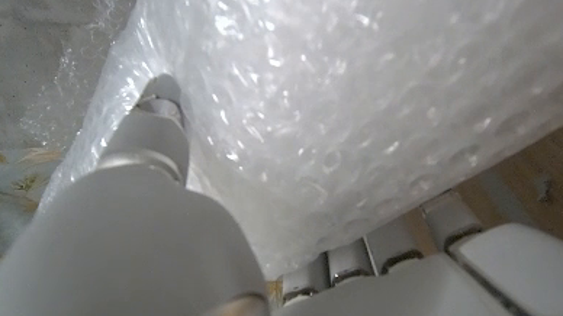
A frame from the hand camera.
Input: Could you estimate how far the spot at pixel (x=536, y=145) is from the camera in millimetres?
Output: 216 millimetres.
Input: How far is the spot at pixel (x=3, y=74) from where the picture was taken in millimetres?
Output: 862 millimetres.
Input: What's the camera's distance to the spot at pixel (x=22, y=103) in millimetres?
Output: 898 millimetres.
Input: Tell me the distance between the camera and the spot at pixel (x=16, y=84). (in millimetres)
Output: 874 millimetres.
